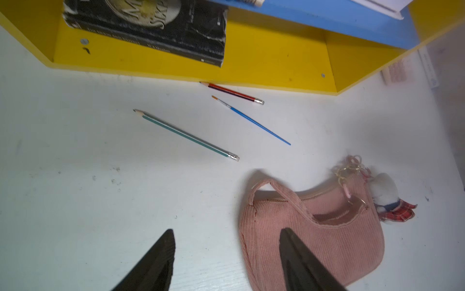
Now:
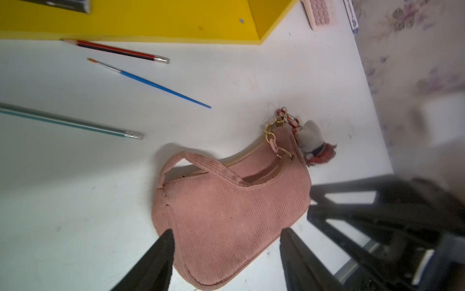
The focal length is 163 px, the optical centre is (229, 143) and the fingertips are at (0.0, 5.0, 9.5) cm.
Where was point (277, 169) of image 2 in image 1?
[349, 215]
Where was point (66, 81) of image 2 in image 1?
[197, 110]
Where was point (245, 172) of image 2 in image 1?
[316, 210]
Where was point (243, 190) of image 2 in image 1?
[314, 227]
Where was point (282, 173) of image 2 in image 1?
[354, 221]
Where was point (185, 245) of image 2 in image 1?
[263, 262]
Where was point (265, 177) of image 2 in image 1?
[334, 219]
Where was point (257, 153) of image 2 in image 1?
[329, 194]
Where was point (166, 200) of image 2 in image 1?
[256, 217]
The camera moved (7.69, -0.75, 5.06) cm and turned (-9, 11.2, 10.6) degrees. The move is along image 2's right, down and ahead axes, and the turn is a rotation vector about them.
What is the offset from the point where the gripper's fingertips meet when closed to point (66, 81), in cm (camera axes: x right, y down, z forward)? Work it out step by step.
Match in image 1: (197, 110)
Lens distortion: small
Without the rotation = (197, 110) rotated by (9, -11.2, -10.6) degrees = (151, 90)
Shift in x = 151 - 66 = 85 px
Pixels from centre = 151 - 229 = -78 px
Depth = (focal length * move right - pixels from centre * move ahead) / shift = (163 * 7.69 - (-78) * 5.06) / 85 = (1253.47 - (-394.68)) / 85 = 1648.15 / 85 = 19.4 cm
Right of the camera ~ -19.5 cm
Down from the camera ~ -6.9 cm
Offset = (right, down, depth) - fingertips = (-19.5, -6.9, 19.4) - (0.0, 5.0, 9.5) = (-19.5, -11.9, 9.9) cm
If I closed now, would that point be between the fingertips? no
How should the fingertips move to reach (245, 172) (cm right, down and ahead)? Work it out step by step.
Match in image 1: (316, 210)
Lens distortion: small
Without the rotation = (316, 210) rotated by (9, -11.2, -10.6) degrees = (283, 166)
Shift in x = 283 - 245 = 38 px
Pixels from centre = 283 - 229 = 54 px
Depth = (focal length * move right - pixels from centre * move ahead) / shift = (163 * 7.69 - 54 * 5.06) / 38 = (1253.47 - 273.24) / 38 = 980.23 / 38 = 25.8 cm
Right of the camera ~ 2.5 cm
Down from the camera ~ 4.3 cm
Offset = (right, down, depth) - fingertips = (2.5, 4.3, 25.8) - (0.0, 5.0, 9.5) = (2.5, -0.7, 16.3) cm
If I closed now, would that point be between the fingertips? no
